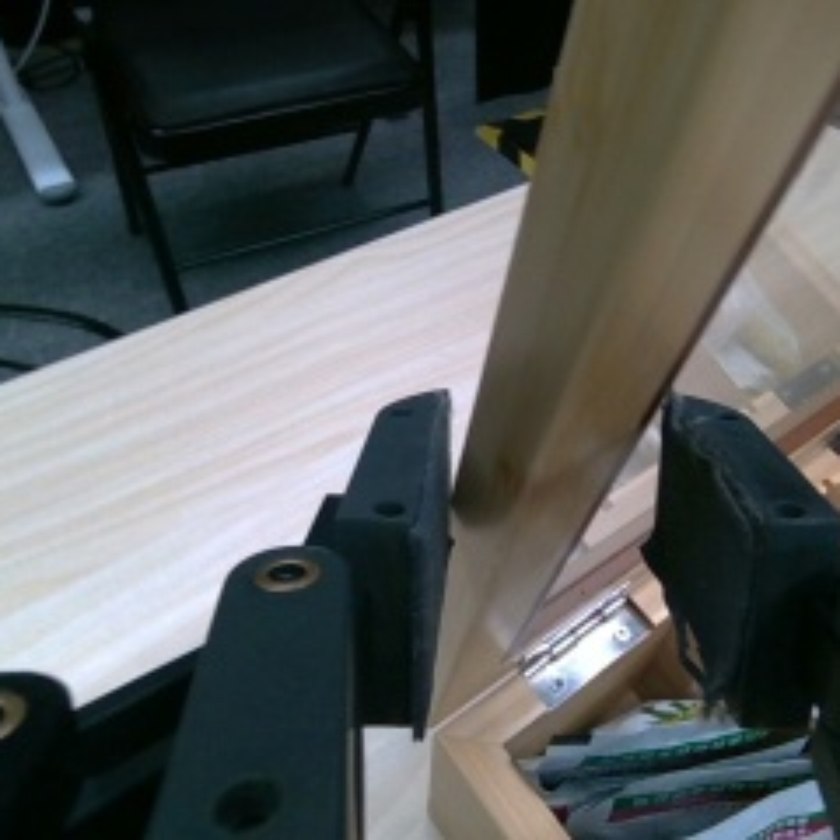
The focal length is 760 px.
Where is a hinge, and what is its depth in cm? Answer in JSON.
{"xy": [572, 656], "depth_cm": 20.2}
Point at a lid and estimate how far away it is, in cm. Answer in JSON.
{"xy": [649, 250], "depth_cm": 6.4}
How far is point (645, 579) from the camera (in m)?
0.218
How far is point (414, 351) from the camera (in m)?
0.378
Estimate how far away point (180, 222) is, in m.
1.419
